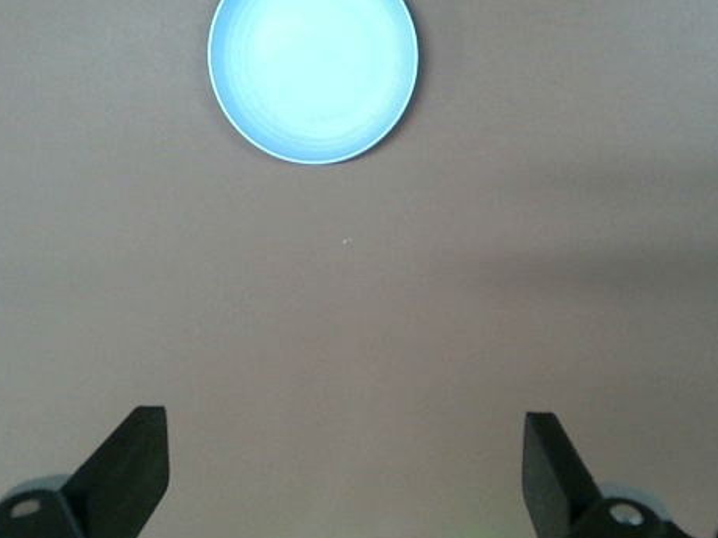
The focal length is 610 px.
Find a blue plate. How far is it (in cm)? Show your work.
Location: (311, 33)
Edge pixels: (209, 54), (417, 54)
Size in the image = 417 − 209 = 208 px
Actual size ≈ 19.7 cm
Depth = focal length × actual size / size in the image = 610 × 19.7 / 208 = 57.8 cm
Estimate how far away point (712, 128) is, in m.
0.574
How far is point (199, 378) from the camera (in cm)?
66.5
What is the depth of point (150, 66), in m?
0.599
